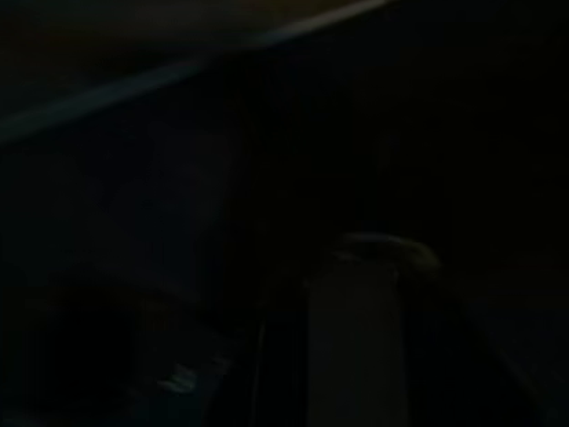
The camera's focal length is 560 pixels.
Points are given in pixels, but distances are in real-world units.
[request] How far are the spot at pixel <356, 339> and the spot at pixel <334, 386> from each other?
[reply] 0.009 metres
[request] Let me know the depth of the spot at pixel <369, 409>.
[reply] 0.076 metres
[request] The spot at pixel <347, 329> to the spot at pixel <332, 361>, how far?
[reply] 0.007 metres
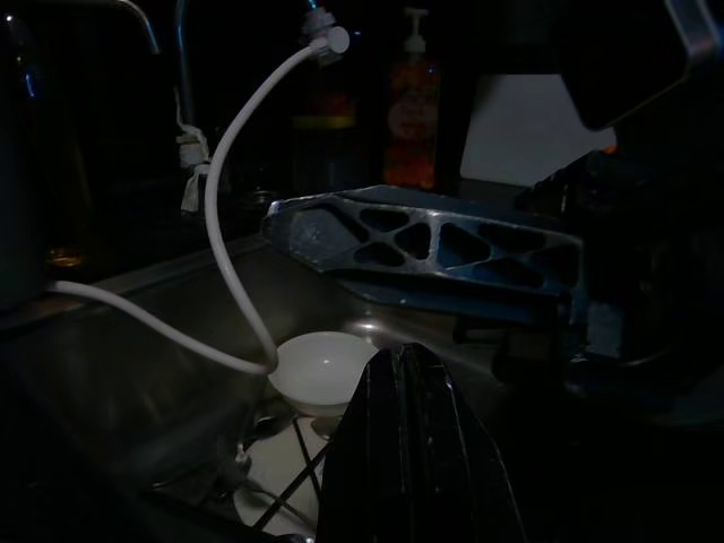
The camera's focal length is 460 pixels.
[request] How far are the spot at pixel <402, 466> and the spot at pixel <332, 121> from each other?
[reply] 0.633 metres
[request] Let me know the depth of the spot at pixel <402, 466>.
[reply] 0.070 metres
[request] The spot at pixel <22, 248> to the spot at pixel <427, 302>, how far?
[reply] 0.378 metres
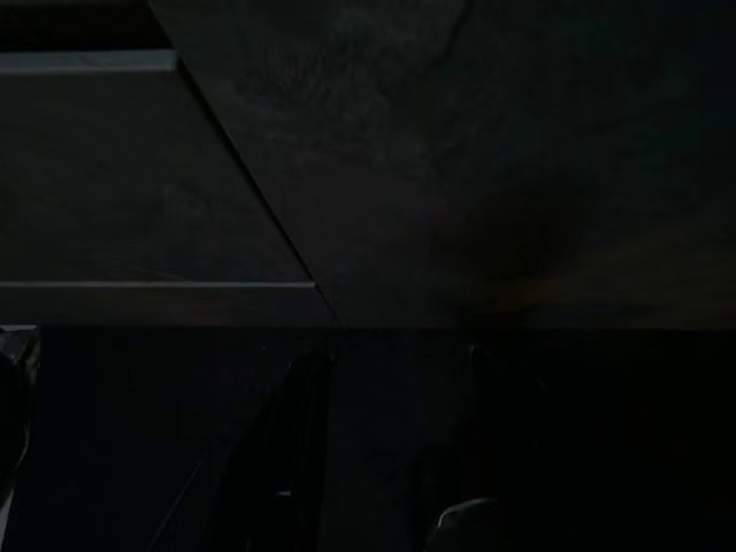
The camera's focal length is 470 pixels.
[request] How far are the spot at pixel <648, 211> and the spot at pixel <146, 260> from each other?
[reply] 0.286 metres
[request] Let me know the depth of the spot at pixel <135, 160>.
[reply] 0.182 metres
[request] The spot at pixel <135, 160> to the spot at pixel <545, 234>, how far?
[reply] 0.187 metres
